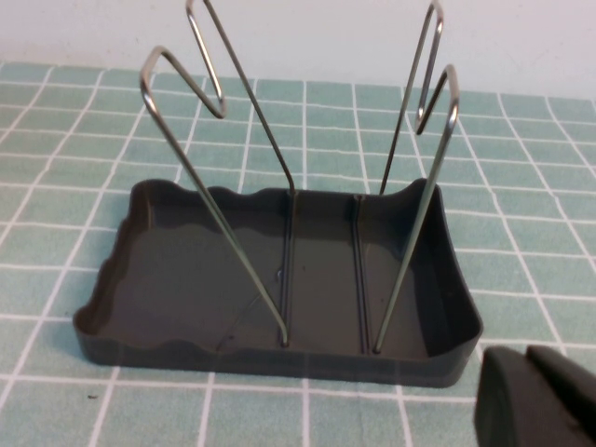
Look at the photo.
Please report the distance between the lens and the surface at [191, 120]. -> The depth is 51.3 centimeters.
Please report the distance between the lens and the surface at [21, 369]. -> The depth is 29.8 centimeters.
Please report the distance between the lens and the surface at [312, 398]. -> The depth is 29.9 centimeters.
Please report the distance between the lens and the surface at [176, 312]. -> The depth is 33.6 centimeters.
Please report the distance between the lens and the surface at [389, 91]. -> The depth is 58.3 centimeters.
Please report the distance between the lens and the surface at [592, 42]. -> The depth is 58.1 centimeters.
Say the depth of the surface at [342, 70]. -> Depth: 58.4 centimeters.
how far apart the surface at [592, 42] and the surface at [21, 369] -> It comes to 59.3 centimeters.
